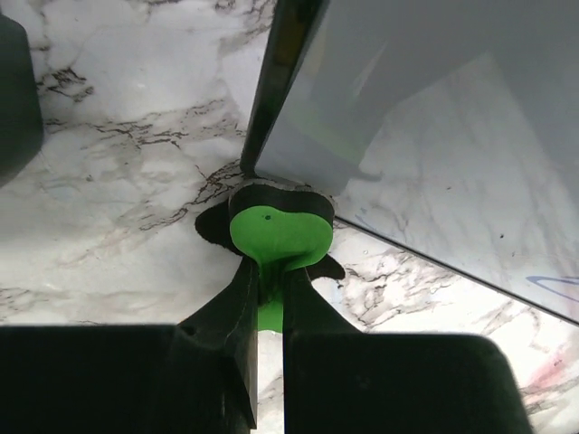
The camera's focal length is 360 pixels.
The distance between the lens and point (89, 264) is fifteen centimetres.
The distance from the camera to point (233, 334) is seven centimetres.
Seen from the camera, point (218, 174) lies at a depth of fifteen centimetres.
The distance between the lens and point (83, 304) is sixteen centimetres.
Point (247, 115) lies at roughly fourteen centimetres from the camera.
Between point (108, 48) and point (180, 231), the object deeper in the scene is point (180, 231).
